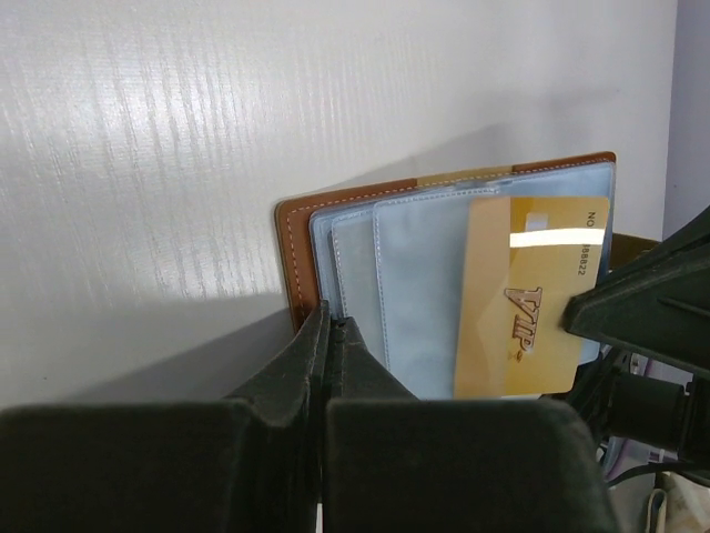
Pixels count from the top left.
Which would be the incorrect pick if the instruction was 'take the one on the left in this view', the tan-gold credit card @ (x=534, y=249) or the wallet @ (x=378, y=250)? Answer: the tan-gold credit card
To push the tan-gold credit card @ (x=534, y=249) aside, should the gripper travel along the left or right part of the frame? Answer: right
